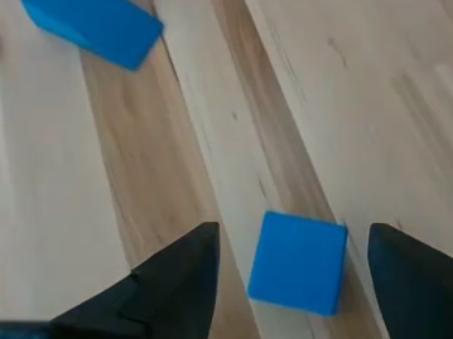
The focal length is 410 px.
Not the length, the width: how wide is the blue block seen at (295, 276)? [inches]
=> 1.2 in.
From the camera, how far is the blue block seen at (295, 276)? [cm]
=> 15.0 cm.
